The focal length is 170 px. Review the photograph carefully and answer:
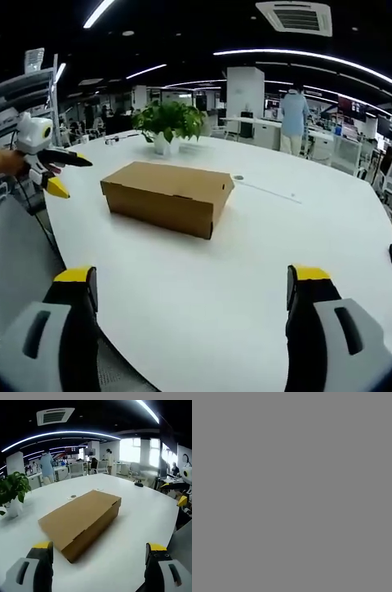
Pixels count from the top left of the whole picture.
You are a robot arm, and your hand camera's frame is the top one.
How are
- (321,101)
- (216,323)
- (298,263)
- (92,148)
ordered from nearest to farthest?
1. (216,323)
2. (298,263)
3. (92,148)
4. (321,101)

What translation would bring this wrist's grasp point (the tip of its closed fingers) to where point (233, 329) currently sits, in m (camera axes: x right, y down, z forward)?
(0.048, 0.138, 0.058)

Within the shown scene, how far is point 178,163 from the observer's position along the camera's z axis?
77.3cm

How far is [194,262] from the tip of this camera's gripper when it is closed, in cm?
18.7

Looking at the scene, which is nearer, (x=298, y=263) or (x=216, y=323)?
(x=216, y=323)

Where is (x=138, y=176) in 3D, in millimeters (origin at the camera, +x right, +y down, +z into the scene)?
(-143, -48, 411)

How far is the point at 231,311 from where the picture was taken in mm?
214

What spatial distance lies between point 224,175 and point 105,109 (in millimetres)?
6777

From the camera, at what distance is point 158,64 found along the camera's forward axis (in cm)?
438.5

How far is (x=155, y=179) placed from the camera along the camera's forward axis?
1.292 ft

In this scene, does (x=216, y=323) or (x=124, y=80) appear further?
(x=124, y=80)

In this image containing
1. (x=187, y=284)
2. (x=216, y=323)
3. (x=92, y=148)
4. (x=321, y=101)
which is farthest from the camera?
(x=321, y=101)

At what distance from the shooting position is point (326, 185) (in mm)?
583

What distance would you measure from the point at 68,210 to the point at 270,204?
0.616m

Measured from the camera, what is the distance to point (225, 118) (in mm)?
3599

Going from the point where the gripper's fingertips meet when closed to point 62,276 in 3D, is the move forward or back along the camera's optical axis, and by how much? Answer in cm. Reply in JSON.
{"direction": "back", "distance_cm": 5.7}

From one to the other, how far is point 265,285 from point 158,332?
7.40 inches

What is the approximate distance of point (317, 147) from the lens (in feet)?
7.536

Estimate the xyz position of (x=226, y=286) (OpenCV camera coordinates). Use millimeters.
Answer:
(52, 150, 256)

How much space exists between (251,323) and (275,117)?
5.907m

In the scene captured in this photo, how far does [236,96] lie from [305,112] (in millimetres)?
3769

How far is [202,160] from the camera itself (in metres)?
0.797

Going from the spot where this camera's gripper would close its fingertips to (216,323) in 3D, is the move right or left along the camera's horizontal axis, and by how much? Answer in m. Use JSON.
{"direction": "right", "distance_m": 0.023}

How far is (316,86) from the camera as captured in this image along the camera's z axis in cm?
392.3

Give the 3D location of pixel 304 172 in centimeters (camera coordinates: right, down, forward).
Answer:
(51.4, -10.8, 69.7)

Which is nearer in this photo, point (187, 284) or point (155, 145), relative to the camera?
point (187, 284)

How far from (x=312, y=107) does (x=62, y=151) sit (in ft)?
22.883
